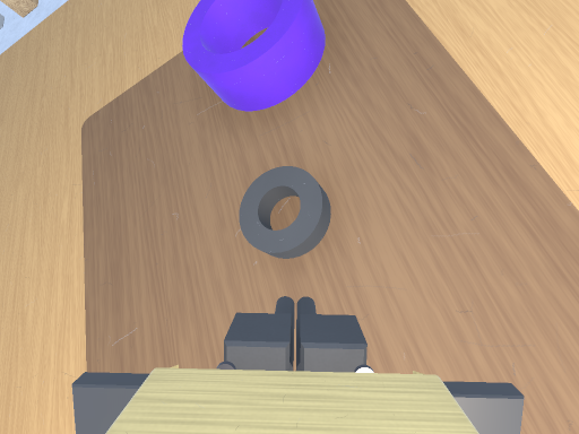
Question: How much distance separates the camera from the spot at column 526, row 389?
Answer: 15.6 cm.

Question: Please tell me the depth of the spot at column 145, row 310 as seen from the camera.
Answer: 26.4 cm.

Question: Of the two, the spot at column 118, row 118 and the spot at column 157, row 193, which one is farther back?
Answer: The spot at column 118, row 118.

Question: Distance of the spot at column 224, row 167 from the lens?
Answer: 27.8 cm.

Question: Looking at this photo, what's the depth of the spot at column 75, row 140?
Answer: 38.9 cm.

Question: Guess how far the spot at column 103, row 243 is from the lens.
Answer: 31.0 cm.

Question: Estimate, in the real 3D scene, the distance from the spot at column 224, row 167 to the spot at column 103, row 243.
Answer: 14.2 cm.

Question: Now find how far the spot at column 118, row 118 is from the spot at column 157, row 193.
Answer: 13.1 cm.

